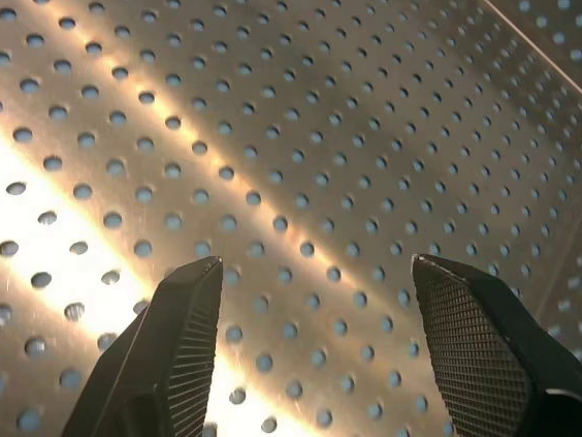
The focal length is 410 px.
> point (58, 414) vs point (270, 16), which is further away
point (270, 16)
> point (330, 175) vs point (246, 323), which is further away
point (330, 175)
> point (429, 290) vs point (337, 58), which is further away
point (337, 58)
> Distance of point (377, 217) from the lens (centimetres)?
22.4
> Using depth, how far is point (330, 175) from point (270, 16) (centimetres)?
10.3
> what is distance between point (246, 323) and point (377, 217)
Measure in centimetres.
9.4
